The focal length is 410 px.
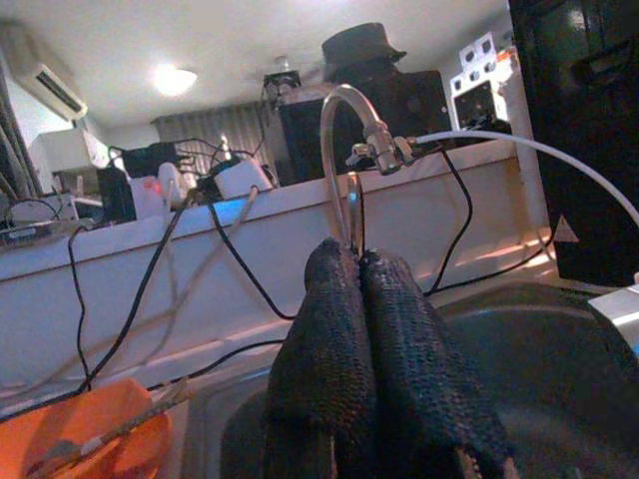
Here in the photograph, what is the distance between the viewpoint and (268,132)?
0.746 meters

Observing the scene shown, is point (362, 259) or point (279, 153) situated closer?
point (362, 259)

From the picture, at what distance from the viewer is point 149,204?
1.864ft

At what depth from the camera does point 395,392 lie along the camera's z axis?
0.192 feet

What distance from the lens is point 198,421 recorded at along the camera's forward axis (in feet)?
1.458

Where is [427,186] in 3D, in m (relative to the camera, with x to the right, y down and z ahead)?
(0.166, -0.092, 0.639)

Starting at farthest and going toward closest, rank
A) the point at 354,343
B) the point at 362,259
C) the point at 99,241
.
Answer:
1. the point at 99,241
2. the point at 362,259
3. the point at 354,343

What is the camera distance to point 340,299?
7.1 centimetres

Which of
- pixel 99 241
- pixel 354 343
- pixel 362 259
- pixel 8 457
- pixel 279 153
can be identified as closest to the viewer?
pixel 354 343

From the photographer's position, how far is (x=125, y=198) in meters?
0.567

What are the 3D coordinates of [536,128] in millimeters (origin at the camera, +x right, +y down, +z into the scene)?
(283, -153, 527)

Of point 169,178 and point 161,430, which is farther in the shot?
point 169,178

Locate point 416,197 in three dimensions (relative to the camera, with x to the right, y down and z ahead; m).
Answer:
(0.150, -0.075, 0.645)

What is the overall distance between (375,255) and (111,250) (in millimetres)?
505

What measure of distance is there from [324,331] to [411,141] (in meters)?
0.353

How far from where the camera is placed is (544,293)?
564 millimetres

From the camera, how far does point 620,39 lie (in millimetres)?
415

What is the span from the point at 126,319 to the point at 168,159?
228 mm

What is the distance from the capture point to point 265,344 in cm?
58.8

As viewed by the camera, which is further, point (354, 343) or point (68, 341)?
point (68, 341)

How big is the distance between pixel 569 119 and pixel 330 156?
29.7 cm

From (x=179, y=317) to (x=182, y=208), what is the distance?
157mm

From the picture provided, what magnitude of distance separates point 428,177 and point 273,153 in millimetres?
287
